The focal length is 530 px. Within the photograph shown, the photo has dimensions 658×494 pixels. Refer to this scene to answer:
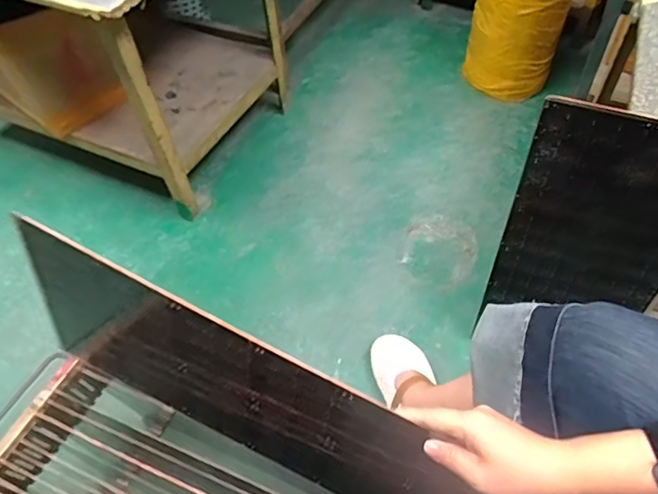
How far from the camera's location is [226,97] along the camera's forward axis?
3.713 ft

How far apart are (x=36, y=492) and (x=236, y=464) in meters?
0.214

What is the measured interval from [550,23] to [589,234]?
73.6 centimetres

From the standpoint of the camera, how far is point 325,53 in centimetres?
143.4

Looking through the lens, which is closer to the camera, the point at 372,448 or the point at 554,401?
the point at 554,401

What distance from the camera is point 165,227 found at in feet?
3.722

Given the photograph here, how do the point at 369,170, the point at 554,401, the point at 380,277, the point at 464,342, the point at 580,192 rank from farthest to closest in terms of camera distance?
the point at 369,170 → the point at 380,277 → the point at 464,342 → the point at 580,192 → the point at 554,401

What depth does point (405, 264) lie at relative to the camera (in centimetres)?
105.8

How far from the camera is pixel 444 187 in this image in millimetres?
1173

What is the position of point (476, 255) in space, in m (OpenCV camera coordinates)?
(0.308, 0.018, 1.059)

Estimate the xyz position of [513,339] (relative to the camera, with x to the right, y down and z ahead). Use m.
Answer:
(0.214, 0.107, 0.589)

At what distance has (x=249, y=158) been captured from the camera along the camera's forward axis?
48.34 inches

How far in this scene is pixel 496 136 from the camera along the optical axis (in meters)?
1.254

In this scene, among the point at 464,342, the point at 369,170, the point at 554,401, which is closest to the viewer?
the point at 554,401

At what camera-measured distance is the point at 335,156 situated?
1.228m

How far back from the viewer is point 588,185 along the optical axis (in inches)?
24.49

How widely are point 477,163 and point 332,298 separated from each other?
0.489 metres

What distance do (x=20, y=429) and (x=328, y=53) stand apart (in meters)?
1.109

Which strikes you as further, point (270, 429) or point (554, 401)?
point (270, 429)

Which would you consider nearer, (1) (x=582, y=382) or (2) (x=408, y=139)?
(1) (x=582, y=382)

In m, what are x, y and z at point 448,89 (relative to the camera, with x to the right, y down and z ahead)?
(0.313, -0.405, 1.318)

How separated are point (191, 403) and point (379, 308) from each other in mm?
414

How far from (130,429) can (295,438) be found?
19.2 cm
